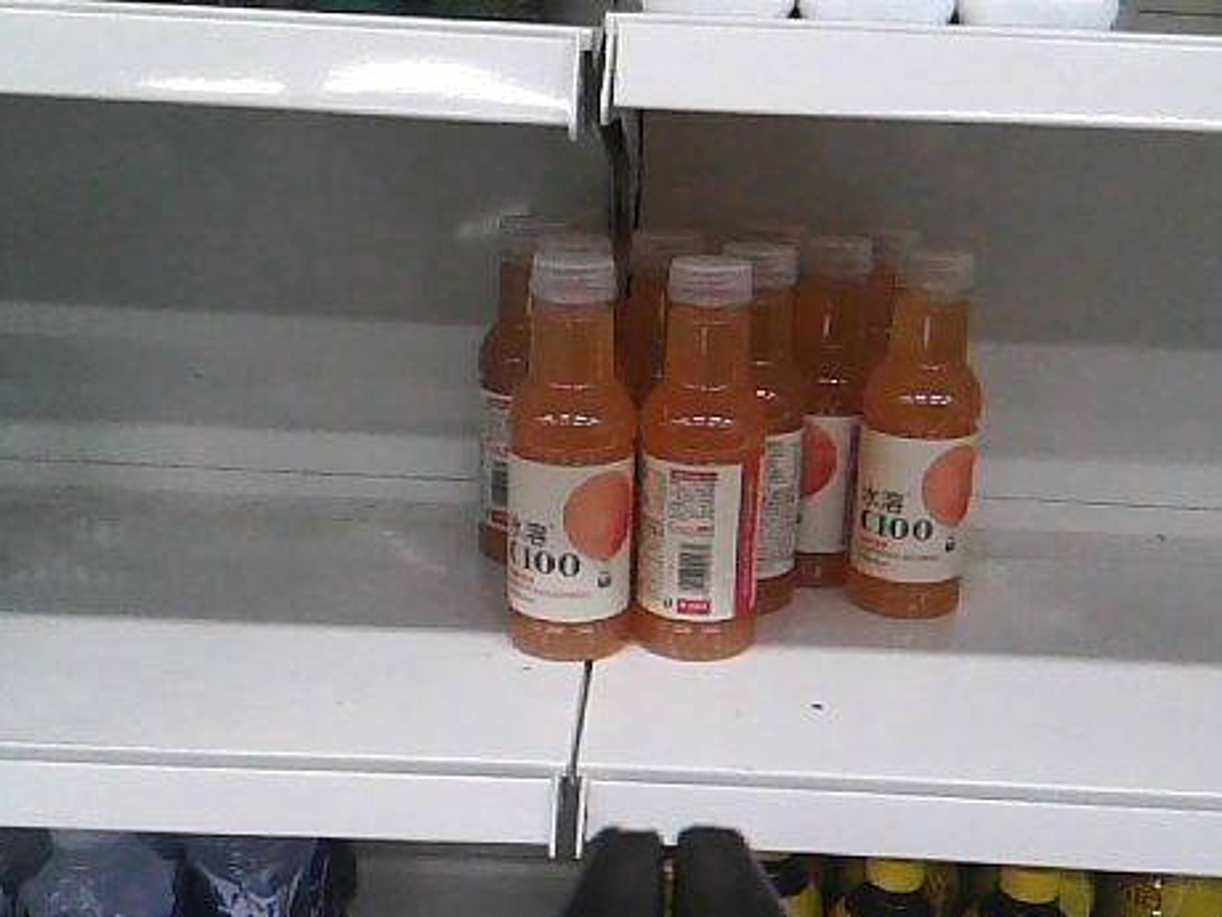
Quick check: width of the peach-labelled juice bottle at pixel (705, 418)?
around 0.058 m
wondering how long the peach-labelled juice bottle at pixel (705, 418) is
around 0.197 m
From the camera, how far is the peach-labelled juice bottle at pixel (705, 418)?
around 0.630 m
